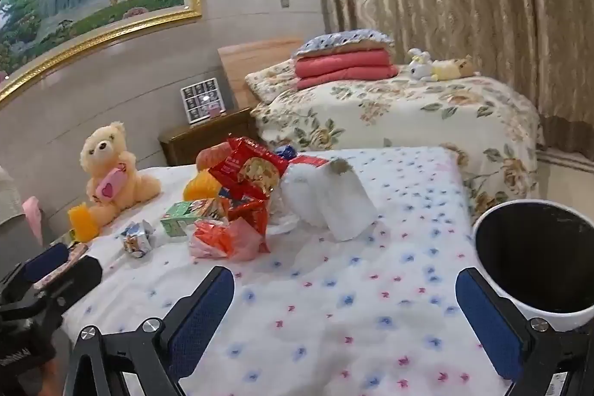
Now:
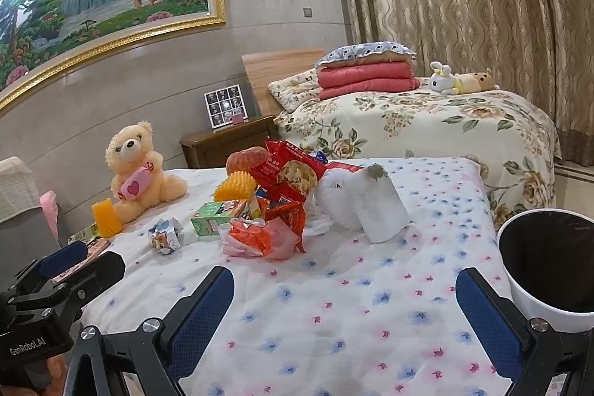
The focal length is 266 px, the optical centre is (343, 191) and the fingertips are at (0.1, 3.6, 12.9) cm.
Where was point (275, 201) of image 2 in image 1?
[238, 200]
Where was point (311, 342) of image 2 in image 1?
[273, 348]
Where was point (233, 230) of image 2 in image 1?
[198, 231]
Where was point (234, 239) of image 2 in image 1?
[199, 240]
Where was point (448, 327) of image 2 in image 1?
[416, 333]
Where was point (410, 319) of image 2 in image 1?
[375, 324]
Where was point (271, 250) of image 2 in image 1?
[234, 252]
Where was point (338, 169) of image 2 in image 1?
[301, 165]
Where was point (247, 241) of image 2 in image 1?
[211, 243]
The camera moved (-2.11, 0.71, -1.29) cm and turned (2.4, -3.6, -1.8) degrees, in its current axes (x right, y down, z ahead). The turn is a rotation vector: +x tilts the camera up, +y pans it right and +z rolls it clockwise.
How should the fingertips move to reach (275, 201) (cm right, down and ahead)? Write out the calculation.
Same point in image 1: (238, 200)
Lens distortion: too large to triangulate
Depth by eye ~ 28.9 cm
Right of the camera ~ -7.6 cm
Down from the camera ~ 1.0 cm
Offset = (right, down, depth) - fingertips = (-7.6, 1.0, 28.9) - (0.1, 3.6, 12.9) = (-7.7, -2.6, 16.0) cm
Between the fingers? no
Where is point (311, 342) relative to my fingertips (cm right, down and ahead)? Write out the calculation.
Same point in image 1: (273, 348)
Lens distortion: too large to triangulate
Depth by eye ~ 18.3 cm
Right of the camera ~ -2.6 cm
Down from the camera ~ 11.8 cm
Offset = (right, down, depth) - fingertips = (-2.6, 11.8, 18.3) - (0.1, 3.6, 12.9) = (-2.7, 8.2, 5.4) cm
Between the fingers? no
